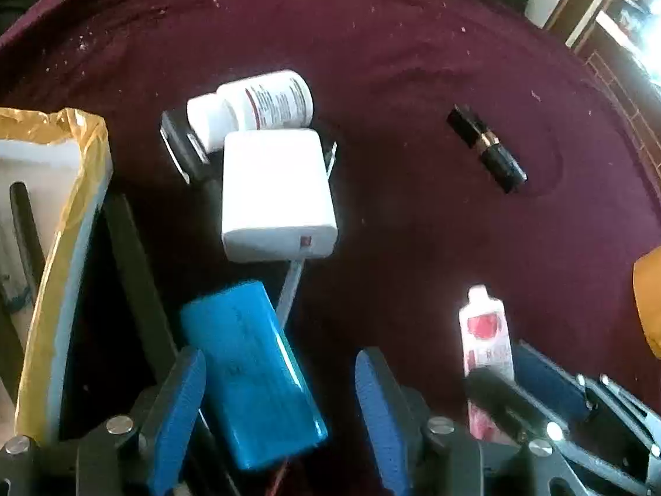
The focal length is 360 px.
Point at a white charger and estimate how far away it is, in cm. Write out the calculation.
Pixel: (276, 214)
Opposite edges: (222, 197), (329, 192)
Apparent size = √((329 - 222)² + (197 - 192)²) = 107 px
Real size ≈ 4.4 cm
Depth = focal length · real size / apparent size = 360 · 4.4 / 107 = 14.8 cm
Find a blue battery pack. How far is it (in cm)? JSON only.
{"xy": [267, 415], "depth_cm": 11.7}
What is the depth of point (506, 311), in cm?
17.2
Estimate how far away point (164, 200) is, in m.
0.165
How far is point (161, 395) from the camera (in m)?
0.092
